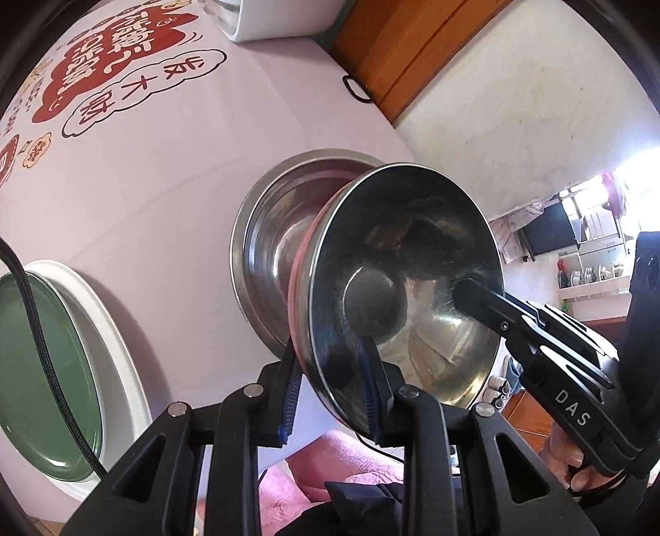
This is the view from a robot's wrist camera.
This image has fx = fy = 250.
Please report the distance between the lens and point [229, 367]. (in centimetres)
16.5 centimetres

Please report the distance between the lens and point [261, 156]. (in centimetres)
19.6 centimetres

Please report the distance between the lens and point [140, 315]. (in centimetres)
14.8 centimetres

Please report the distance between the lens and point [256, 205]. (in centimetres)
13.7 centimetres

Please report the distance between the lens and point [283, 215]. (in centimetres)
15.1 centimetres

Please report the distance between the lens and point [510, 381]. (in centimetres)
119.2 centimetres

